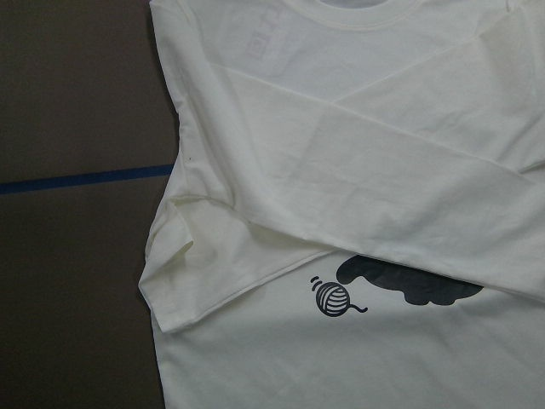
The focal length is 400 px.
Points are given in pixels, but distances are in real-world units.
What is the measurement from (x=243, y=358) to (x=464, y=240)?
0.240 m

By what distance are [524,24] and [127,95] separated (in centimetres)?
44.5

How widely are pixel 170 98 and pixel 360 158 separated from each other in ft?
0.645

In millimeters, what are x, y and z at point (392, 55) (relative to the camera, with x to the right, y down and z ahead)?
(127, -161, 423)

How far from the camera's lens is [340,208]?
0.381 meters

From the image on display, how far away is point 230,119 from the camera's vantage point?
0.387m

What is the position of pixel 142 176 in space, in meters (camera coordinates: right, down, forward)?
(-0.122, -0.028, 0.370)

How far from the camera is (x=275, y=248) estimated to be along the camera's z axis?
0.369 metres

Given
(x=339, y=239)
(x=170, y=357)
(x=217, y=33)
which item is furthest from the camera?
(x=217, y=33)

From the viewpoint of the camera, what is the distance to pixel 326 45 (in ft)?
1.368

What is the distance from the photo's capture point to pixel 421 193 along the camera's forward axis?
393mm

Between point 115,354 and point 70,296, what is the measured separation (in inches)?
2.50

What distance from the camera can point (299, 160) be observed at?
38.7 centimetres

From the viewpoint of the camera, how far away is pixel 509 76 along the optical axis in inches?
16.84

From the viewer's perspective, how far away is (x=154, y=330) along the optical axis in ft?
1.133

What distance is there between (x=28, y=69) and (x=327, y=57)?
11.58 inches

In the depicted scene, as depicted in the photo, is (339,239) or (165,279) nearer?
(165,279)

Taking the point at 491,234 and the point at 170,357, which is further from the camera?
the point at 491,234

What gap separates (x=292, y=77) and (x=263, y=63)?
0.107 feet

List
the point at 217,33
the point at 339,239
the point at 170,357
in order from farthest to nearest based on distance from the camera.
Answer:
the point at 217,33
the point at 339,239
the point at 170,357

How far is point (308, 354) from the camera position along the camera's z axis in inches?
13.90

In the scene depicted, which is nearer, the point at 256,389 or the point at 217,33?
the point at 256,389

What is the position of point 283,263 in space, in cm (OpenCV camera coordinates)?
(0.9, 5.3, 36.7)
